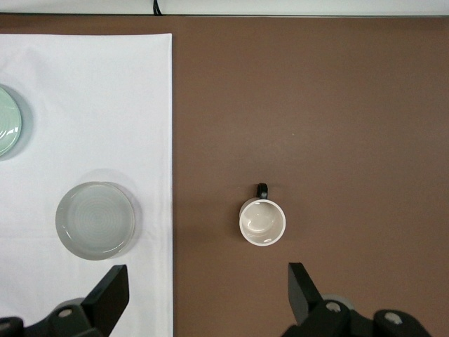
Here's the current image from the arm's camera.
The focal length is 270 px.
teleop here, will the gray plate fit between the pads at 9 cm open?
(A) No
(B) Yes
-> (A) No
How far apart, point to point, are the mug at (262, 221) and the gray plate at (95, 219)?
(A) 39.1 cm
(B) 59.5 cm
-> (A) 39.1 cm
